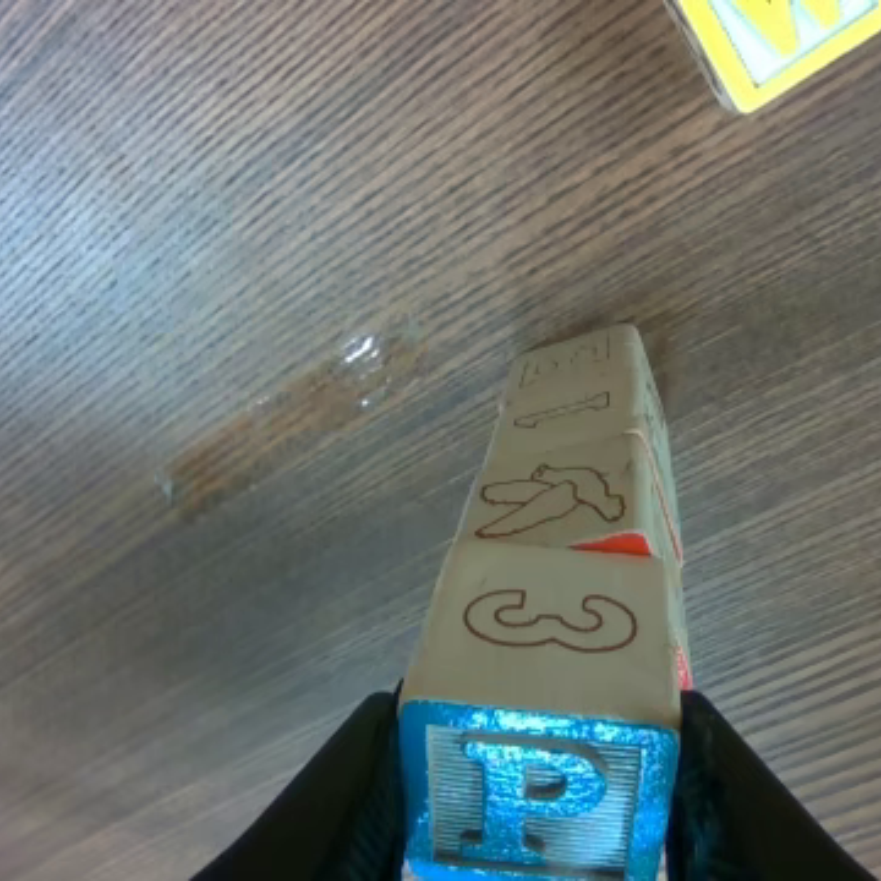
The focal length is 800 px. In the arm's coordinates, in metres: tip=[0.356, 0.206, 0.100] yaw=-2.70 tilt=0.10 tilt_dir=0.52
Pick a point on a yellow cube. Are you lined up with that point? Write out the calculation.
Yellow cube: pixel (767, 40)
Where the gripper would land: (536, 730)
Offset right in the picture ≈ 0.031 m
Offset up in the picture ≈ 0.076 m
Picture right, in the arm's axes = (cos(yaw), sin(yaw)) = (cos(-2.70), sin(-2.70)) = (-0.904, -0.427)
Picture up, in the arm's axes = (-sin(yaw), cos(yaw)) = (0.427, -0.904)
Move = offset right × picture right + offset up × picture up = 0.031 × (-0.904, -0.427) + 0.076 × (0.427, -0.904) = (0.004, -0.082) m
Goal = tip + move = (0.356, 0.206) + (0.004, -0.082) = (0.360, 0.124) m
Length of the move = √(0.004² + (-0.082)²) = 0.082 m
Lined up (within 0.02 m)? 0.082 ≥ 0.02, so no
